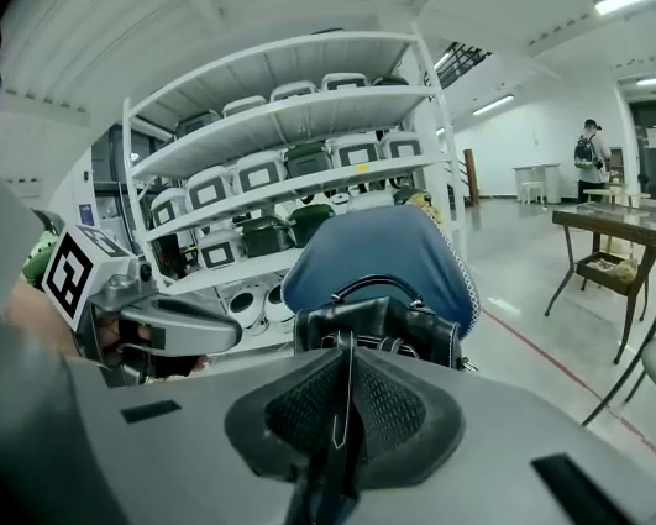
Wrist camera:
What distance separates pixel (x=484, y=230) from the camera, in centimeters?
I'd say 225.5 cm.
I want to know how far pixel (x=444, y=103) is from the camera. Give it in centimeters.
Close to 76.5 cm.
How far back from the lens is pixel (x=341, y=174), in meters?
I'd say 0.875 m.
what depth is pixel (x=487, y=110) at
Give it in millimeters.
I'd estimate 2630 mm.
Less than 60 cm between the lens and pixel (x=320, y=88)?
no
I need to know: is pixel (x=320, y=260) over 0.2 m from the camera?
yes
